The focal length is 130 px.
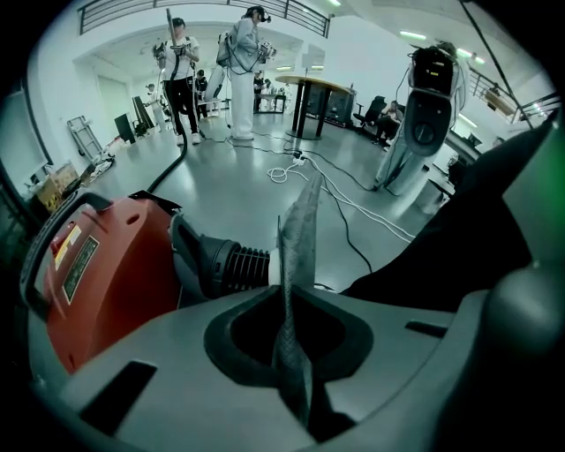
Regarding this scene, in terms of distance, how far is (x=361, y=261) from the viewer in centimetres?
55.8

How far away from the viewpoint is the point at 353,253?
0.58 metres

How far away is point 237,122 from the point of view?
1.35 metres

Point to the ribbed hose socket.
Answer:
(222, 263)

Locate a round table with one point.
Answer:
(309, 88)

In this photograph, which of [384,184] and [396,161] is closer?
[396,161]

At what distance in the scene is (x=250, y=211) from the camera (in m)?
0.70

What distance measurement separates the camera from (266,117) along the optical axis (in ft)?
9.11

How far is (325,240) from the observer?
621 mm

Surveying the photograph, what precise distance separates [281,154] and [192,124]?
1.25 metres

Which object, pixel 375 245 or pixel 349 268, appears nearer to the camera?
pixel 349 268

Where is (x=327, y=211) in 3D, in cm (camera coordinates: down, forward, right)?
(-6.1, 75.8, 26.3)

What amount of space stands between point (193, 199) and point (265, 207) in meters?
0.46

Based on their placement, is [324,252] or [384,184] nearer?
[324,252]

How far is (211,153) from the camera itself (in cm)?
118.5

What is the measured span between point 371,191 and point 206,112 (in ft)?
16.36

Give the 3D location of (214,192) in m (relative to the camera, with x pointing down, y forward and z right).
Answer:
(-0.190, 0.782, -0.440)

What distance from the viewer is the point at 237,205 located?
0.72m

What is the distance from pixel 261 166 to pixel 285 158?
284 millimetres
